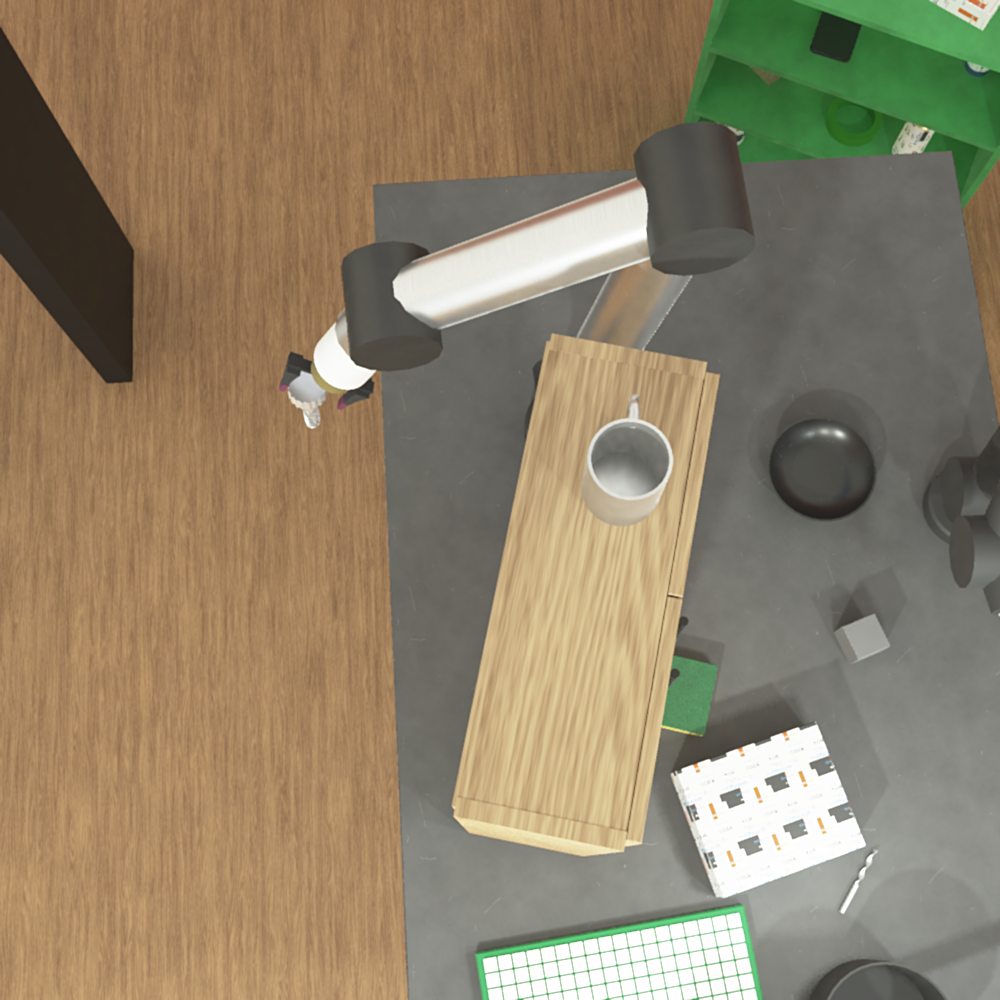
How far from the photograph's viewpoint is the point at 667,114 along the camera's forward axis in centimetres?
306.4

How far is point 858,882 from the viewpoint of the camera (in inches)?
69.97

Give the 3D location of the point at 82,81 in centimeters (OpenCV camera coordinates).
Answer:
(-96.1, -96.4, 308.8)

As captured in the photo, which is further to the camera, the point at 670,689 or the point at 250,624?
the point at 250,624

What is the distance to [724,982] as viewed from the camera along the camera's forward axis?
1737mm

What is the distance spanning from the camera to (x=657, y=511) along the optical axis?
127.8 centimetres

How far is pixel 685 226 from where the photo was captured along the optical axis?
123.7 cm

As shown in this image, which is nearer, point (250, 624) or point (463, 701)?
point (463, 701)

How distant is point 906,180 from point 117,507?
1697 millimetres

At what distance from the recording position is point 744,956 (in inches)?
68.61

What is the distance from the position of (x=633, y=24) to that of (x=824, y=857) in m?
2.10

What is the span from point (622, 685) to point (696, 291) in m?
0.93

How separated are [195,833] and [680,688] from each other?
1.24m

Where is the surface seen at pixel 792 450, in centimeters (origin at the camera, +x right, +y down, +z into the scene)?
(42.2, -7.1, 193.5)

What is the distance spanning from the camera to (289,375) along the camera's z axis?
5.295ft

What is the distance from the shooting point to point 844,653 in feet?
6.11
